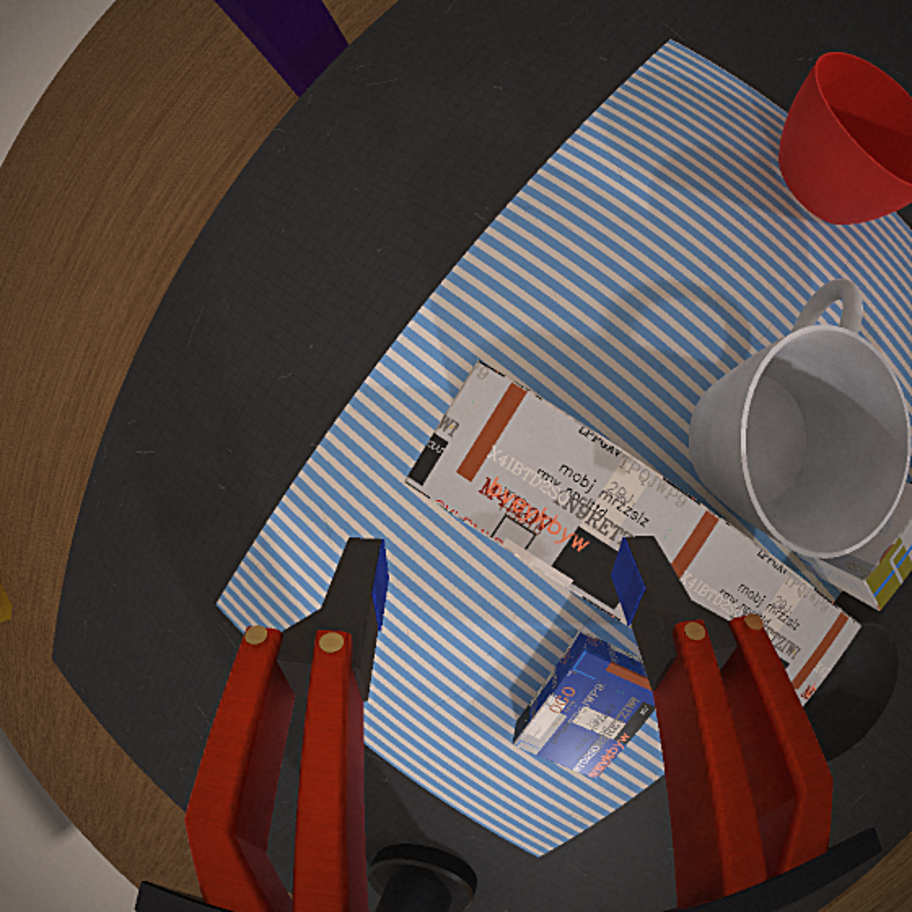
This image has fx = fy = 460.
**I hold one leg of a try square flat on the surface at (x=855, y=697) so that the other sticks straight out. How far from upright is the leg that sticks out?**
52°

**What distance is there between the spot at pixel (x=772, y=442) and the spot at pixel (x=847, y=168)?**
15.8 centimeters

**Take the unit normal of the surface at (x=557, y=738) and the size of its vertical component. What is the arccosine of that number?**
0°

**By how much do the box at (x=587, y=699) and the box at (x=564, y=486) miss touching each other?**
3.9 centimeters

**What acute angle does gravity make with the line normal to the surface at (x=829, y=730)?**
56°

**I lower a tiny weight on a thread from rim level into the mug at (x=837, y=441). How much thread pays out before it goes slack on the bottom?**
8.0 centimeters

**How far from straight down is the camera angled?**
11°

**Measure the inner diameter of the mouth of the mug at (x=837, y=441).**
8.6 centimeters

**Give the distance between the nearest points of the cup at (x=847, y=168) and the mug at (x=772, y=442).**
6.3 centimeters

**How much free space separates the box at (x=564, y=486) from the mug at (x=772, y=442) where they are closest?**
0.7 centimeters

